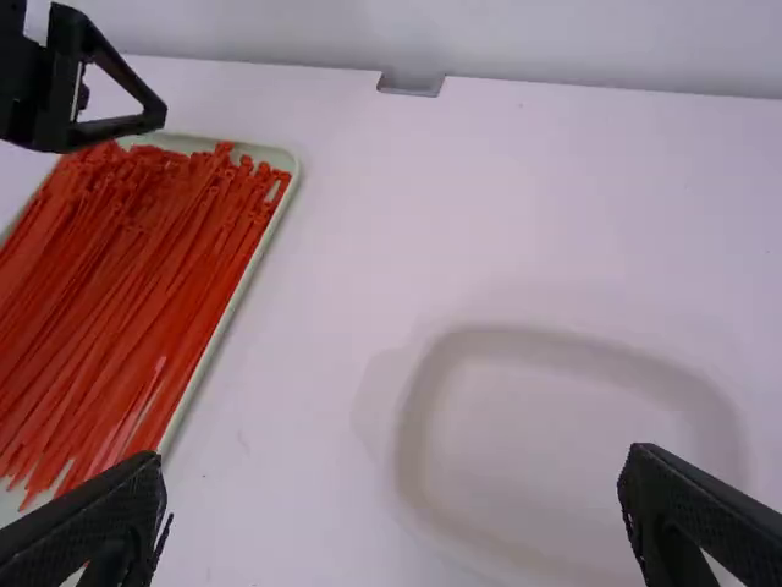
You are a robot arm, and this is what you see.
How far off are the gripper fingertips from the white dish at <562, 429>, in centimetres?
Answer:
23.6
